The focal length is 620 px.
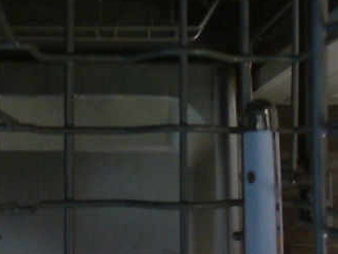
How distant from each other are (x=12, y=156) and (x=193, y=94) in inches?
7.19

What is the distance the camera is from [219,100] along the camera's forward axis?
60.6 cm

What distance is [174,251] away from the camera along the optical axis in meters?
0.597

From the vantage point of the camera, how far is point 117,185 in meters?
0.587

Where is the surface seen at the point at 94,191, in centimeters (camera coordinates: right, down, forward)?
(-7.0, 6.1, 58.4)

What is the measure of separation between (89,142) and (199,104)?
0.365 feet

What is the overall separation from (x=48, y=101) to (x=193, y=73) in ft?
0.467

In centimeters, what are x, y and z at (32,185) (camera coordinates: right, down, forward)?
(-12.8, 5.5, 58.3)

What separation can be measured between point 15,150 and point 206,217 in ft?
0.632

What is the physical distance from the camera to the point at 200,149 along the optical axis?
1.952 feet

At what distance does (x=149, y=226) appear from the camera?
1.951 feet

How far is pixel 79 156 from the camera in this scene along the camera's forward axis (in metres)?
0.586

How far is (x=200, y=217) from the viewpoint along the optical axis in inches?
23.77

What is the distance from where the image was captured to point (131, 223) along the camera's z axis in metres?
0.592

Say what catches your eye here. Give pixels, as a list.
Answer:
- spoon (262, 234)
